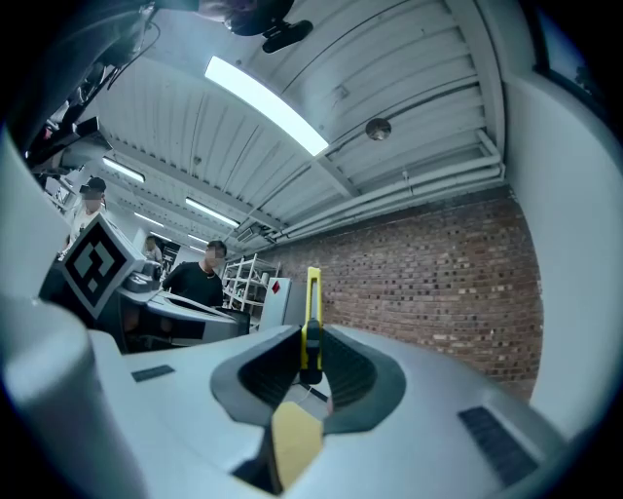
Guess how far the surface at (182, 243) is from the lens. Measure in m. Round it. 4.14
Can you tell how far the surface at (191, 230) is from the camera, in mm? 4147
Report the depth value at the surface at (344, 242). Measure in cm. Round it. 214
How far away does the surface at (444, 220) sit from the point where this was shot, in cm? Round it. 123
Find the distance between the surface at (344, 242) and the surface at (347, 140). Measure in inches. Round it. 52
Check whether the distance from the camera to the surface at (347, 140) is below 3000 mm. Yes.
